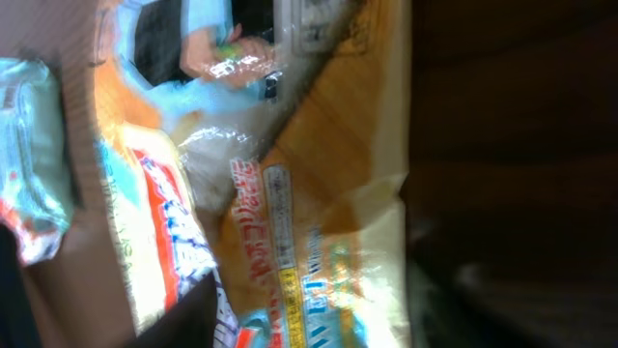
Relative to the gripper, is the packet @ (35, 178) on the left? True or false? True.
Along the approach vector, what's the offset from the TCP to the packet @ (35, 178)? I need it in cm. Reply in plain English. The gripper's remaining advance to be level with the packet @ (35, 178) is 12.8 cm.
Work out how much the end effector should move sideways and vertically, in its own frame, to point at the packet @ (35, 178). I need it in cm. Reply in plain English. The in-plane displacement from the gripper axis to the packet @ (35, 178) amounts to 19.6 cm left and 2.5 cm down.
